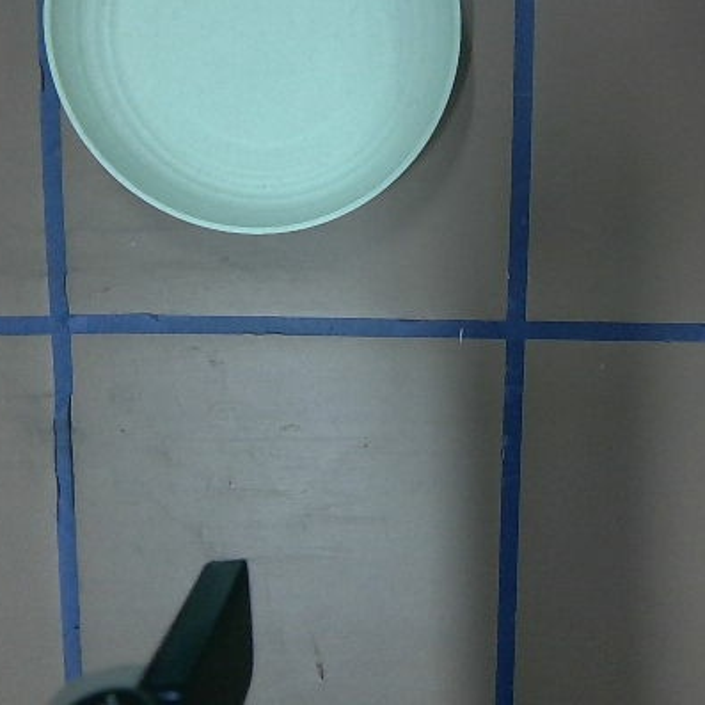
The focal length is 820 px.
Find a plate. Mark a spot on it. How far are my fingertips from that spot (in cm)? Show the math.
Where the fingertips would meet: at (496, 576), depth ~ 16.0 cm
Plate: at (253, 7), depth ~ 41.5 cm
Forward = object depth - fingertip depth = 41.5 - 16.0 = 25.5 cm
Right of the fingertips ~ -10.4 cm
Down from the fingertips ~ -19.5 cm
Distance = sqrt(forward**2 + right**2 + down**2) = sqrt(25.5**2 + (-10.4)**2 + (-19.5)**2) = 33.7 cm
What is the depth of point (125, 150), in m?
0.414
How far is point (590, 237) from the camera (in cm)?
43.2
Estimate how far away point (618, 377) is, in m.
0.441
